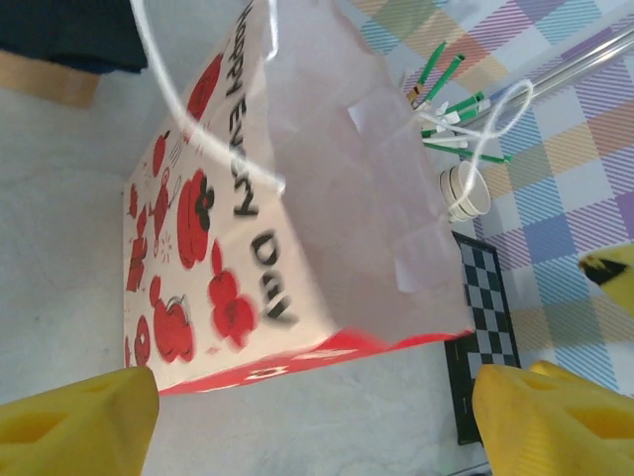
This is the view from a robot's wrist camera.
how far is the bag at pixel (254, 285) in front of gripper along the direction its pointing
Measure in cm. 7.6 cm
If I'm the end effector, what's the offset to the dark cloth at pixel (89, 35) from my fingertips? Measure in cm. Left: 20.3 cm, then up: 8.6 cm, then forward: 33.1 cm
is the gripper right of the bag at pixel (254, 285)
Reply YES or NO. YES
